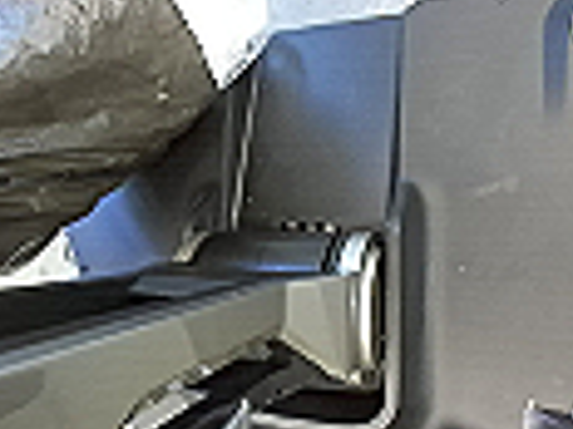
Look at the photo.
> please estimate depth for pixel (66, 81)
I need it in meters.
0.338
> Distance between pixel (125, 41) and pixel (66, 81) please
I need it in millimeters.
53
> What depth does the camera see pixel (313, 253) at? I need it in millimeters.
350
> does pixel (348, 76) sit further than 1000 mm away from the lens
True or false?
false
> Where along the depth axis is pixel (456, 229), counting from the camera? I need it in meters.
0.381
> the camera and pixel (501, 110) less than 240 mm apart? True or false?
false
